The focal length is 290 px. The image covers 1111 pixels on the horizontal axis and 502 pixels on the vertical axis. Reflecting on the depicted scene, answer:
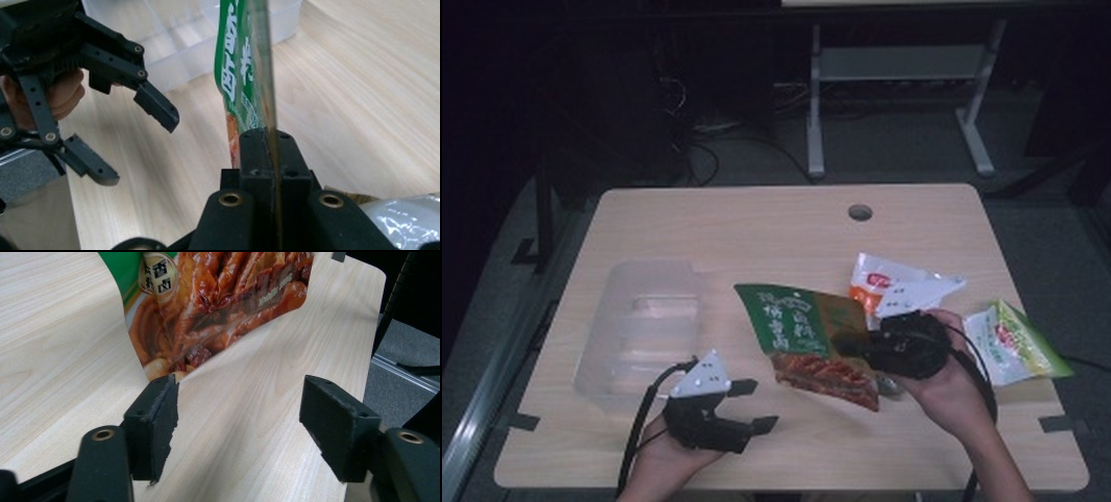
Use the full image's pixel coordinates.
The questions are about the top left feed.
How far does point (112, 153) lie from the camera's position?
30.9cm

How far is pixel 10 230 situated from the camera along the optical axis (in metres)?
0.370

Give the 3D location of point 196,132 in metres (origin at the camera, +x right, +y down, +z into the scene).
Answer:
(-0.024, 0.009, 0.307)

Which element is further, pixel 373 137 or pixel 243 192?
pixel 373 137

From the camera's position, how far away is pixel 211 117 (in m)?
0.318

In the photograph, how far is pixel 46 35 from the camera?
0.673ft

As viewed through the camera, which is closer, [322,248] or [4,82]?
[322,248]

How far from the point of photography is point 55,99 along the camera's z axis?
0.765 feet

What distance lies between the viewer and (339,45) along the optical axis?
1.161 feet

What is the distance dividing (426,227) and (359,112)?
136 mm

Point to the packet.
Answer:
(242, 54)

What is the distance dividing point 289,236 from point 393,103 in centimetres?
26.7

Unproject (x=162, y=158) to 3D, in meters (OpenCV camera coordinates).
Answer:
(-0.057, 0.034, 0.294)

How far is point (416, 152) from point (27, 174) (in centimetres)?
127.4

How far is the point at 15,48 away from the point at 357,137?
0.278 metres

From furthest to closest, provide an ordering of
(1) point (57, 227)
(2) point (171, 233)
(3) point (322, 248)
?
(1) point (57, 227)
(2) point (171, 233)
(3) point (322, 248)

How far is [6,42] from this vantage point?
0.191 metres

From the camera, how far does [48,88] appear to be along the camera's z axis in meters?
0.225
